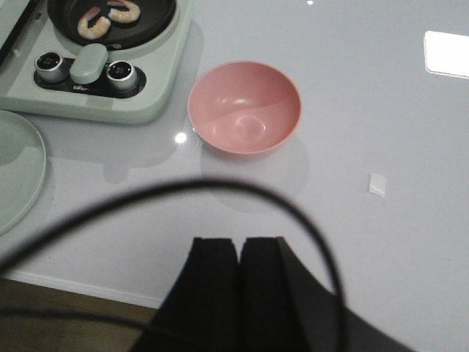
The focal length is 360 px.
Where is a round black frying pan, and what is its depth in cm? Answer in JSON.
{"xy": [66, 12], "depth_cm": 48.3}
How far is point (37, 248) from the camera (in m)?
0.400
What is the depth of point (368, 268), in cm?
38.9
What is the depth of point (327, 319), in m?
0.073
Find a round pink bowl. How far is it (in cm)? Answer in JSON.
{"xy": [245, 104], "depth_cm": 47.6}
